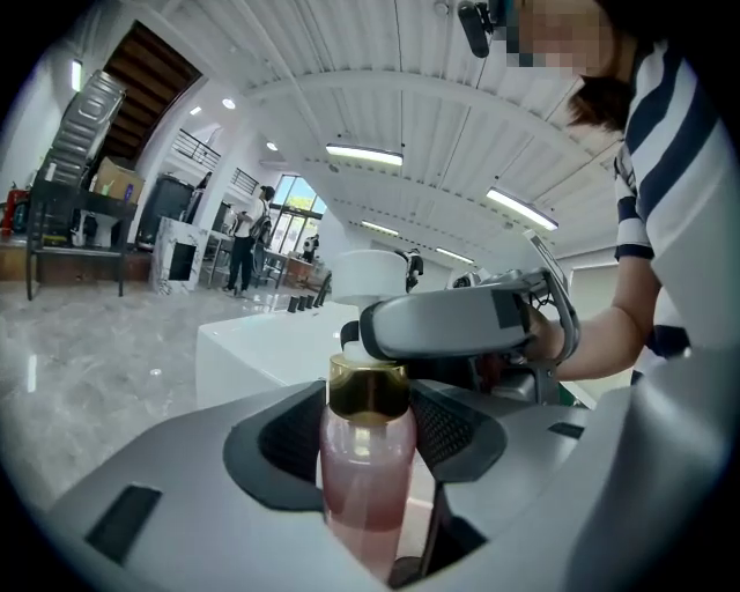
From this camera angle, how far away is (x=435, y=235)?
4510 mm

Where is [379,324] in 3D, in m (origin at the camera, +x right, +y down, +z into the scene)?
(0.006, 0.012, 0.074)

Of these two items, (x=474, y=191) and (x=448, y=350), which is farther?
(x=474, y=191)

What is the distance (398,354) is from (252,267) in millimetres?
2780

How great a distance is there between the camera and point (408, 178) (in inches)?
106.89

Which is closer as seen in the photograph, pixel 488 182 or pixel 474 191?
pixel 488 182

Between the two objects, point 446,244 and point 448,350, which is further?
point 446,244

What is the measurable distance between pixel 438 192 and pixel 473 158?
3.364ft

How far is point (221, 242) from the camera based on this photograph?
193.0cm

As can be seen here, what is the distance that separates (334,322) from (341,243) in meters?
4.384

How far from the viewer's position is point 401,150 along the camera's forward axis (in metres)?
2.090

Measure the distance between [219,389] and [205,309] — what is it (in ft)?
5.469

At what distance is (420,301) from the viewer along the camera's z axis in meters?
0.074

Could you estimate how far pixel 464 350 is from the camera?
6.8cm

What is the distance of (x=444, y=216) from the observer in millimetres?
3523

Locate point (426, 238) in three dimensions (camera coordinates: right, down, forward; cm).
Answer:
(166.6, -160.7, 460.4)

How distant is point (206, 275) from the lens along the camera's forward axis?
2.103m

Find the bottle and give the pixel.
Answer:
(368, 485)
